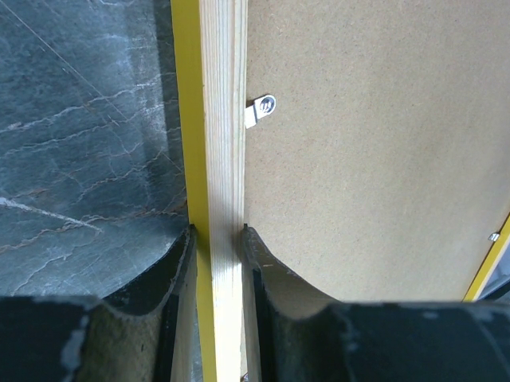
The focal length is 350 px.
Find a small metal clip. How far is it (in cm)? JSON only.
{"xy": [262, 107], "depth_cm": 13.2}
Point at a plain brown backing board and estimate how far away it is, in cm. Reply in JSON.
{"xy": [396, 146], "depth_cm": 18.7}
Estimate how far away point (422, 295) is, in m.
0.324
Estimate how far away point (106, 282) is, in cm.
14.4
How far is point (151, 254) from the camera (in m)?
0.148
